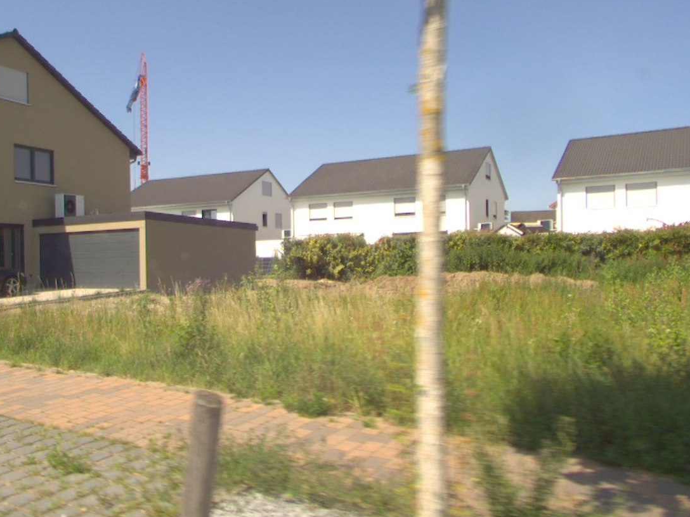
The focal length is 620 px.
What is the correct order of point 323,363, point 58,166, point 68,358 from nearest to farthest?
point 323,363
point 68,358
point 58,166

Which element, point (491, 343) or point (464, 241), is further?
point (464, 241)

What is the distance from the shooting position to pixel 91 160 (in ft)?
82.1

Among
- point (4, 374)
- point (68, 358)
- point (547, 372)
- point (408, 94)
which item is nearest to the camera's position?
point (408, 94)

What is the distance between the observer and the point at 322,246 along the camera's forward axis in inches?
1386

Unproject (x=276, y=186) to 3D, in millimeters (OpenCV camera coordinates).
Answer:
(-6718, -6781, 60539)

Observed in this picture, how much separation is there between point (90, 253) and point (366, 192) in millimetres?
28265

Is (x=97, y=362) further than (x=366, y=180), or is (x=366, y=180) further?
(x=366, y=180)

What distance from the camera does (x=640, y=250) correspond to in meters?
28.8

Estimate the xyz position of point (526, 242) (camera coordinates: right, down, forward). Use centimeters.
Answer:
(837, -73, 3099)

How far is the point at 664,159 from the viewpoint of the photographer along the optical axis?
4075cm

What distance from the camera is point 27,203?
72.1 ft

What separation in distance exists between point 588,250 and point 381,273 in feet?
30.7

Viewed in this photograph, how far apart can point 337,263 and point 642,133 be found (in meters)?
24.5

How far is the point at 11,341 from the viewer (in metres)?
8.83

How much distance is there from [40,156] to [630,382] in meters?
22.8

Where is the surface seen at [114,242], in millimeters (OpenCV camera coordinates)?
(-8012, -521, 20749)

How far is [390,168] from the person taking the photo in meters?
51.4

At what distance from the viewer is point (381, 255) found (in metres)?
34.0

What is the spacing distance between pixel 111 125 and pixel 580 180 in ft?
94.7

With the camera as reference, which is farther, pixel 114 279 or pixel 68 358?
pixel 114 279

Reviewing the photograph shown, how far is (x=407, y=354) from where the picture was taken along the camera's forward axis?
269 inches

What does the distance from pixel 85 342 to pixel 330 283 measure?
23.5 meters
